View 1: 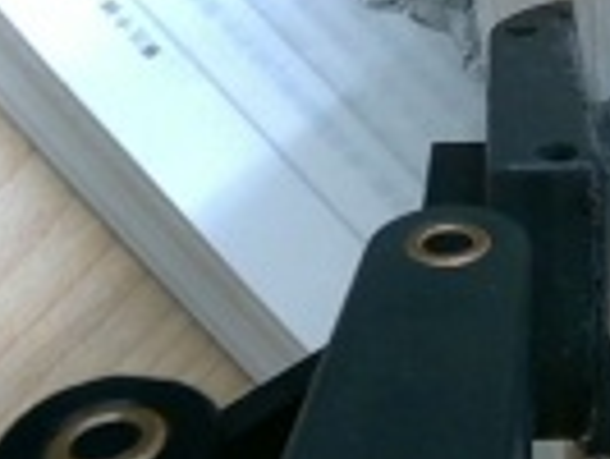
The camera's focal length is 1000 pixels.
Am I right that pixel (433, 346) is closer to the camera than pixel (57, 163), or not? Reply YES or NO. YES
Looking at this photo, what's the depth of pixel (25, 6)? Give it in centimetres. 15.4
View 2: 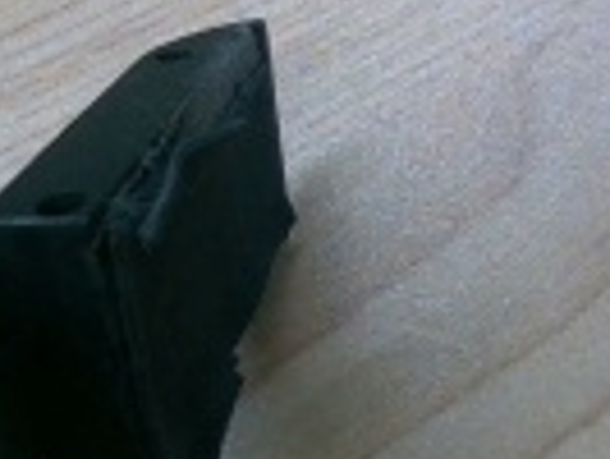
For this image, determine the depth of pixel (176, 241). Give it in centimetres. 7.7
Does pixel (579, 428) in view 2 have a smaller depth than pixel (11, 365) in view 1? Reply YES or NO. YES
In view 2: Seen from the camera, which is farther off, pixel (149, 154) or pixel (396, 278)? pixel (396, 278)
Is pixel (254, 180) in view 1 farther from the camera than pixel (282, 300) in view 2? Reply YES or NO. YES
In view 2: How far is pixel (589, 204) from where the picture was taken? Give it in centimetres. 10.3
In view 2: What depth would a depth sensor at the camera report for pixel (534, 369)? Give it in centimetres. 9.9
